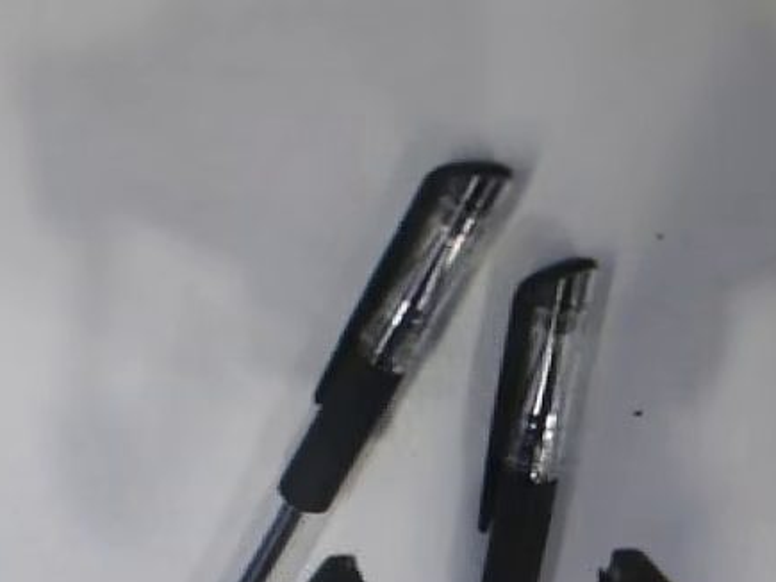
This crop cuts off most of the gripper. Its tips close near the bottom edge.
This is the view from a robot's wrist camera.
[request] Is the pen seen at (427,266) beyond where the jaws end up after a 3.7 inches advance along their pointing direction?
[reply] No.
